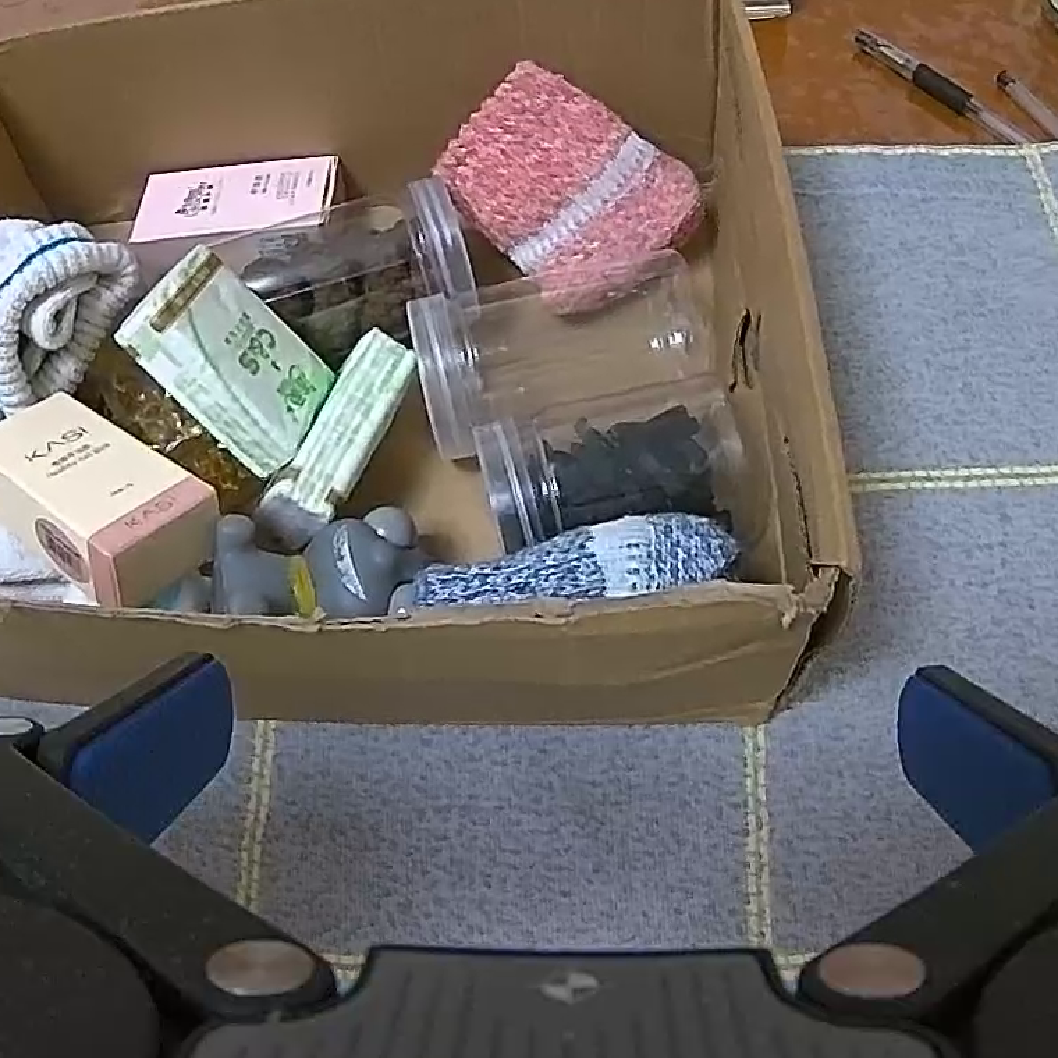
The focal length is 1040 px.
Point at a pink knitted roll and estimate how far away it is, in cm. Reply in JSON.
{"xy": [546, 167], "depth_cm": 34.6}
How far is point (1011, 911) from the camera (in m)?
0.062
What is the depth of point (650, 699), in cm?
25.8
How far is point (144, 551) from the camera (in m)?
0.262
